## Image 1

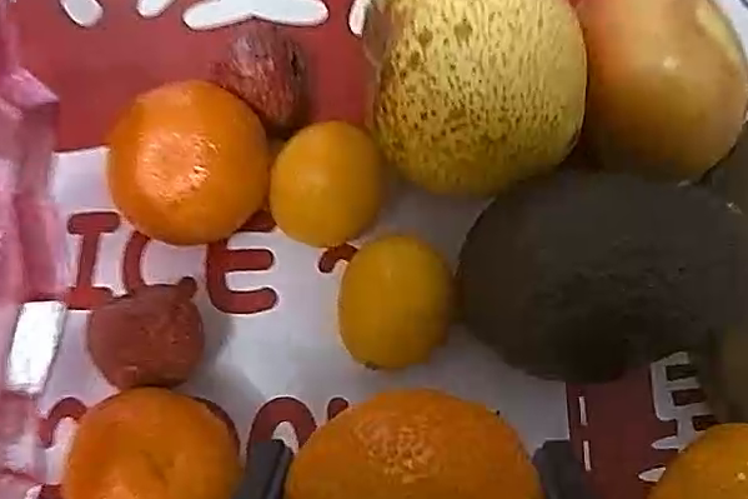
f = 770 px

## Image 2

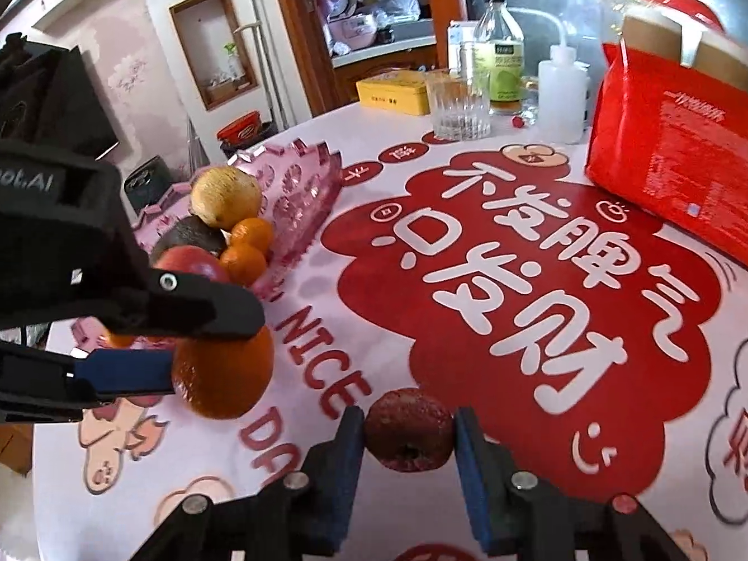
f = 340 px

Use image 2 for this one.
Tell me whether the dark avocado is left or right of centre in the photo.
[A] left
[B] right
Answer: A
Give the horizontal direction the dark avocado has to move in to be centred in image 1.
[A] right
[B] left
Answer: B
